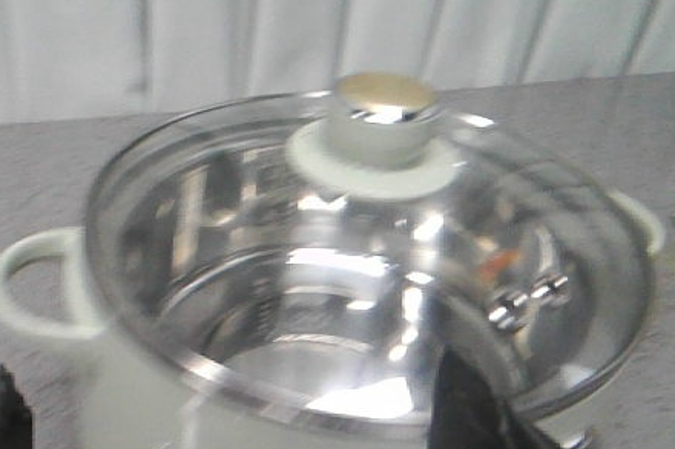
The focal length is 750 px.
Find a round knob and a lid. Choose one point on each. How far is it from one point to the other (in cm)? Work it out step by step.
Round knob: pixel (382, 115), depth ≈ 28.3 cm
Lid: pixel (298, 249), depth ≈ 43.3 cm
Gap in the image plane ≈ 5.2 cm
Depth gap = 43.3 − 28.3 = 15.0 cm
Straight-line distance = √(gap in the image plane² + depth gap²) = √(5.2² + 15.0²) = 15.9 cm
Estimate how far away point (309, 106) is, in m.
0.417
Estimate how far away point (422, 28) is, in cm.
74.3
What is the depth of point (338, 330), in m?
0.422
